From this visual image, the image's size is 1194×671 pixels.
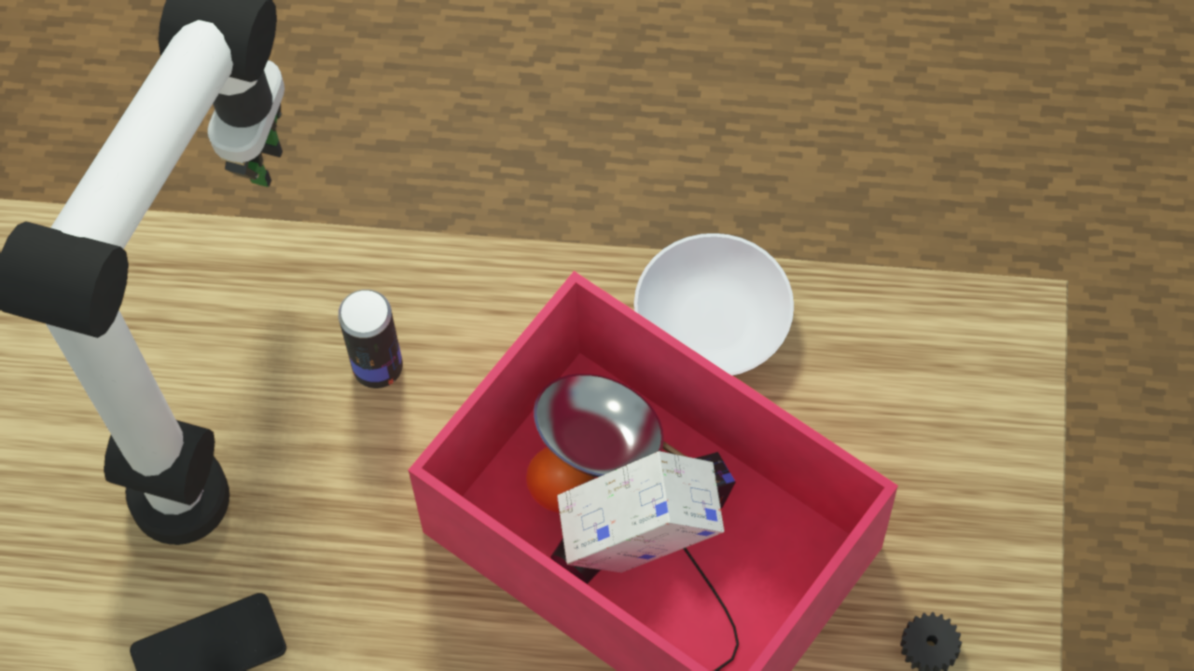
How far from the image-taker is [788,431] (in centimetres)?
233.3

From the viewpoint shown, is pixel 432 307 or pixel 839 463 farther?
pixel 432 307

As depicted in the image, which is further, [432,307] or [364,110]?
[364,110]

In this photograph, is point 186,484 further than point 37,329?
No

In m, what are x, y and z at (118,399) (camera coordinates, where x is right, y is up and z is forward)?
(-0.422, -0.056, 2.158)

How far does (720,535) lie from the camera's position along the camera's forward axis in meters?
2.448

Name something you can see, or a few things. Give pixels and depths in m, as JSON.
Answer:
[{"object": "bowl", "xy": [718, 299], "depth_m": 2.558}, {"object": "box", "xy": [640, 513], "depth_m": 2.228}]

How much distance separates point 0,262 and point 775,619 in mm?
864

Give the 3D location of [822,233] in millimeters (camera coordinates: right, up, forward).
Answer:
(321, 146, 3489)

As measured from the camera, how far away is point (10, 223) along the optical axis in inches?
102.99

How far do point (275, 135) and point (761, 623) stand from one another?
68.4 cm

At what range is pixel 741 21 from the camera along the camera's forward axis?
11.942 feet

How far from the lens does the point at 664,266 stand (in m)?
2.549

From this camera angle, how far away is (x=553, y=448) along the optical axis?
237.2cm

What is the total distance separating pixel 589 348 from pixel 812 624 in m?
0.382

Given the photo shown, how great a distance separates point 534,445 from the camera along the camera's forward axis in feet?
8.181

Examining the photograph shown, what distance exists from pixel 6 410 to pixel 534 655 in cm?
61.0

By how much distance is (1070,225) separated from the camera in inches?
137.25
